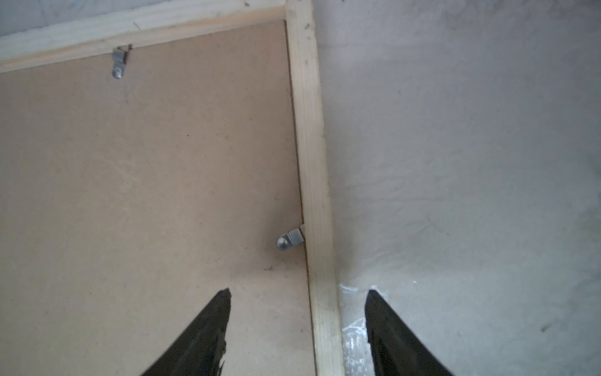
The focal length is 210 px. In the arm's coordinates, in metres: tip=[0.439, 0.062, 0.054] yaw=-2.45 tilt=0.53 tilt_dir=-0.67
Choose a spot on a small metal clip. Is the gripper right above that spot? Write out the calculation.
Small metal clip: pixel (293, 238)
Going straight down, the gripper lands at: (302, 276)
Error right in the picture ≈ -0.005 m
Error up in the picture ≈ 0.022 m
Picture right, in the arm's axes = (cos(yaw), sin(yaw)) = (cos(-2.45), sin(-2.45)) = (-0.770, -0.638)
Picture up, in the arm's axes = (-sin(yaw), cos(yaw)) = (0.638, -0.770)
Move = error right × picture right + error up × picture up = -0.005 × (-0.770, -0.638) + 0.022 × (0.638, -0.770) = (0.018, -0.014) m
Target = tip + move = (0.439, 0.062) + (0.018, -0.014) = (0.457, 0.048) m
Length of the move = √(0.018² + (-0.014)²) = 0.023 m
Lined up (within 0.02 m)? 0.023 ≥ 0.02, so no
